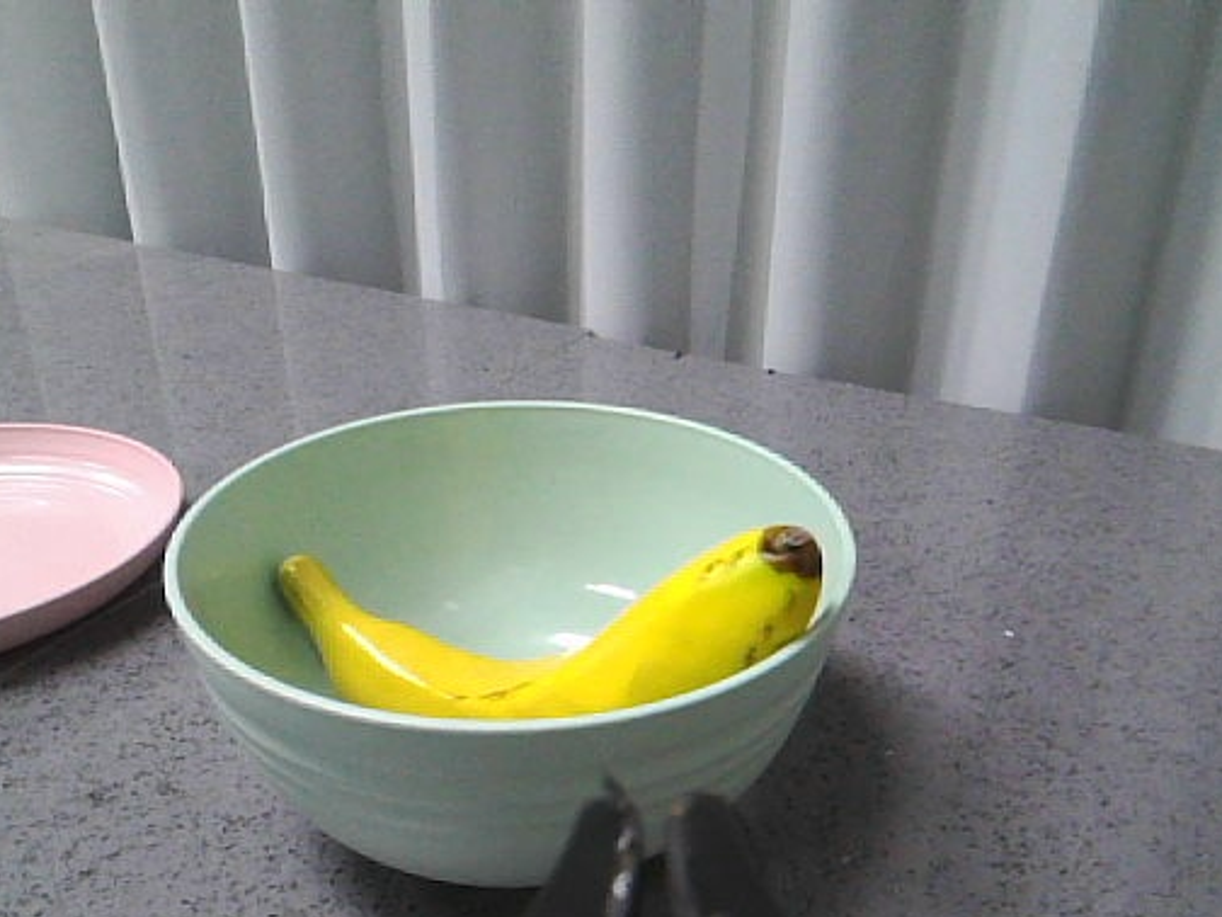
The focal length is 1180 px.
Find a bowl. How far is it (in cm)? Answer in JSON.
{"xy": [500, 522], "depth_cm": 43.3}
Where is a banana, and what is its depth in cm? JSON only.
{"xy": [743, 595], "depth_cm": 29.5}
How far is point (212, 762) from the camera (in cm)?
39.3
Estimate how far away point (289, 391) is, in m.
0.696
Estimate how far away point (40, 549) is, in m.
0.509
